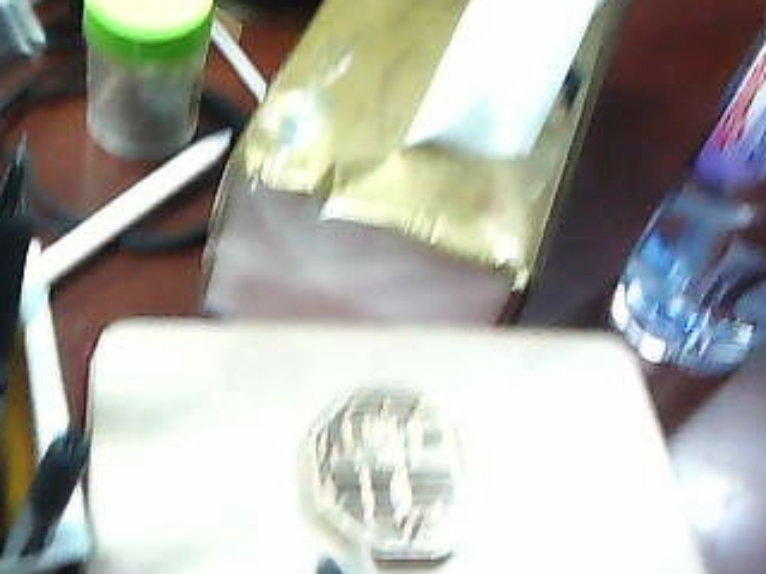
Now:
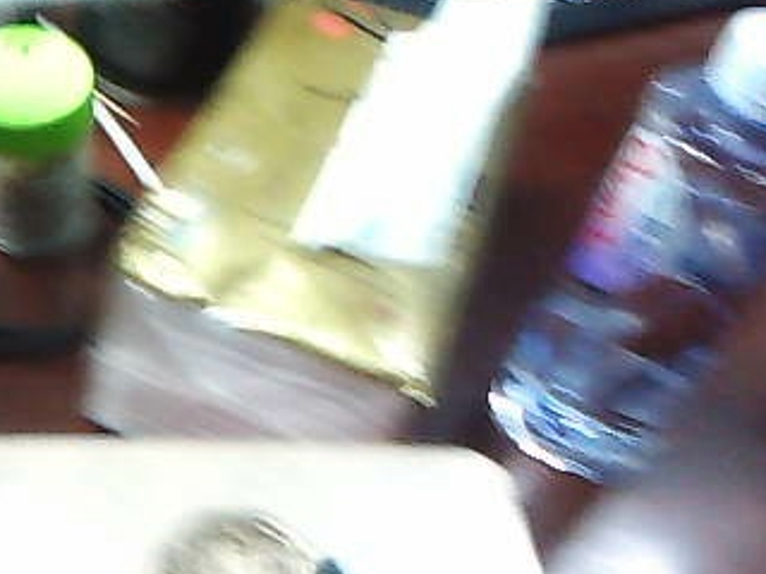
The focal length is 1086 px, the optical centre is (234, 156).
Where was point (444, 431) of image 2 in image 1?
[558, 319]
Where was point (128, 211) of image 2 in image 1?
[248, 115]
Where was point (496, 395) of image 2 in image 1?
[611, 294]
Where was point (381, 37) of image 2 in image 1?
out of view
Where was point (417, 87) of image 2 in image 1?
out of view
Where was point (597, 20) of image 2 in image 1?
out of view
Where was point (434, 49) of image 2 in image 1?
out of view
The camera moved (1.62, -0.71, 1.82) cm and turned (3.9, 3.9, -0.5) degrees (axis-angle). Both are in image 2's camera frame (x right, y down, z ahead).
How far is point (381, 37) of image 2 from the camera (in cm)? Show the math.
In image 1: out of view, so can't triangulate
Estimated depth ≈ 43.1 cm
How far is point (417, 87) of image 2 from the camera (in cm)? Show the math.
In image 1: out of view, so can't triangulate
Estimated depth ≈ 36.2 cm
